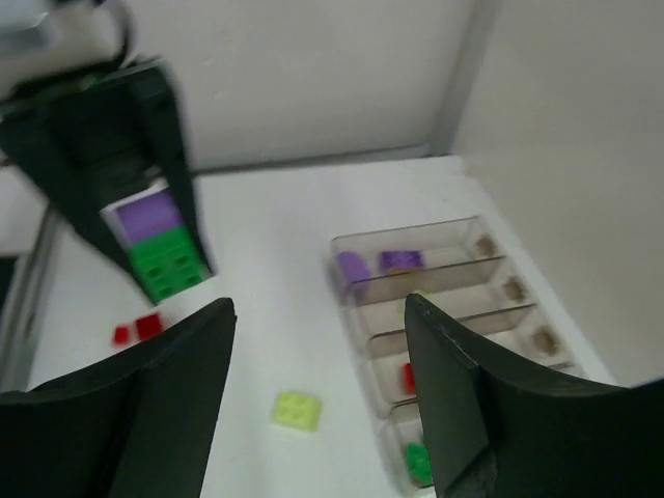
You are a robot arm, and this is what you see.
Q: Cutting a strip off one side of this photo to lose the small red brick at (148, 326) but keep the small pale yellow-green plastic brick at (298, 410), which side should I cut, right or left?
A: left
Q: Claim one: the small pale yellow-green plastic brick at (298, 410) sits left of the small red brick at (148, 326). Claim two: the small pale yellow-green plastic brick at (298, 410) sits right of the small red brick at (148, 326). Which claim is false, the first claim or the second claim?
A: the first claim
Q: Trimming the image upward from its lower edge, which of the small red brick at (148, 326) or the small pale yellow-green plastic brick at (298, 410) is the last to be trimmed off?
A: the small red brick
